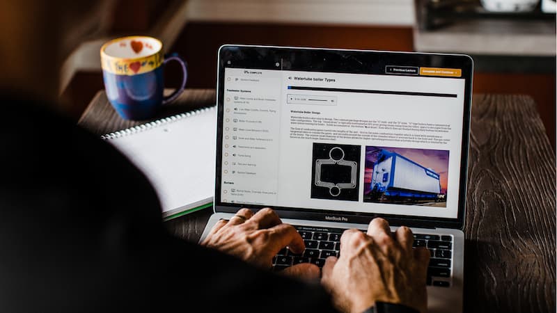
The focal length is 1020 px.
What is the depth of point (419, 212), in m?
1.198
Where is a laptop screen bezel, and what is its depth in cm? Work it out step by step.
Location: (353, 67)
Endpoints: (217, 80), (468, 149)
Size in pixels = sqrt((468 - 217)^2 + (149 - 80)^2) = 260 px
True size ≈ 30.6 cm
Depth = focal length * true size / size in pixels = 1020 * 30.6 / 260 = 120.0 cm
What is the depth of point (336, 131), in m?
1.195
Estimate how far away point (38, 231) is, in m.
0.738
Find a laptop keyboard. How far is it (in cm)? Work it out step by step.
Location: (333, 247)
Endpoints: (281, 250), (451, 257)
Size in pixels = sqrt((451 - 281)^2 + (257 - 250)^2) = 170 px
True size ≈ 19.4 cm
Depth = focal length * true size / size in pixels = 1020 * 19.4 / 170 = 116.4 cm
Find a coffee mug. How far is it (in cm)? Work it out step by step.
Location: (137, 76)
Endpoints: (125, 37), (149, 117)
Size in pixels = sqrt((149 - 125)^2 + (117 - 37)^2) = 84 px
True size ≈ 11.9 cm
Depth = focal length * true size / size in pixels = 1020 * 11.9 / 84 = 144.5 cm
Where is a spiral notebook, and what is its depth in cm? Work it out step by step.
Location: (175, 158)
Endpoints: (151, 122), (207, 206)
Size in pixels = sqrt((207 - 151)^2 + (206 - 122)^2) = 101 px
True size ≈ 13.5 cm
Depth = focal length * true size / size in pixels = 1020 * 13.5 / 101 = 136.3 cm
